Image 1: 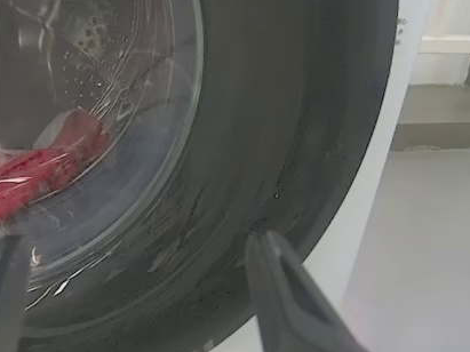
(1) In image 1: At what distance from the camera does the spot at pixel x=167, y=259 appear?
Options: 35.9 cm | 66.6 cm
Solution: 35.9 cm
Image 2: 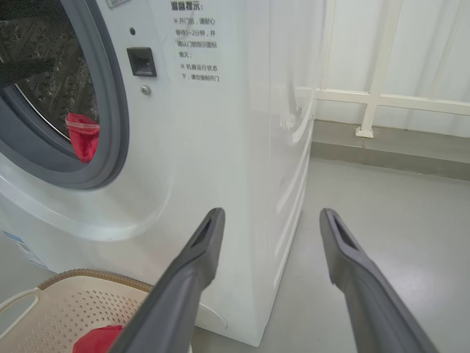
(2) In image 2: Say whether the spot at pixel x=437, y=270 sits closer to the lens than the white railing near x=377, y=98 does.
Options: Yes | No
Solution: Yes
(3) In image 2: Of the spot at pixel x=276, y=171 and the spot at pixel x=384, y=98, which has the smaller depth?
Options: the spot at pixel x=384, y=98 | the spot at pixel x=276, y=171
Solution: the spot at pixel x=276, y=171
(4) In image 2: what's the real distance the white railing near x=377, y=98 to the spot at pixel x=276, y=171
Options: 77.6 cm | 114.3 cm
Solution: 77.6 cm
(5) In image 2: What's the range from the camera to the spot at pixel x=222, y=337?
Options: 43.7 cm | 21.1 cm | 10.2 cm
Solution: 43.7 cm
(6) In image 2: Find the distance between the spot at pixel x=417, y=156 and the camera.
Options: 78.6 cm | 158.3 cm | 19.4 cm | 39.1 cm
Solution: 78.6 cm
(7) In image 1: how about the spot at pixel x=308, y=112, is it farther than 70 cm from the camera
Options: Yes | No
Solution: No
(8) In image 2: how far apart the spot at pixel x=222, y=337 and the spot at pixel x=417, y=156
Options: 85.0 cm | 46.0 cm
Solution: 85.0 cm
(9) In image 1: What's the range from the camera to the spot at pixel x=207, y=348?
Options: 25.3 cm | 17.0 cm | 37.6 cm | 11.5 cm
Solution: 37.6 cm
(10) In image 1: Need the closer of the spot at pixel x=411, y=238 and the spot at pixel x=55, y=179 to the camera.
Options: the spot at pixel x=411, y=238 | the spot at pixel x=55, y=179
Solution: the spot at pixel x=55, y=179
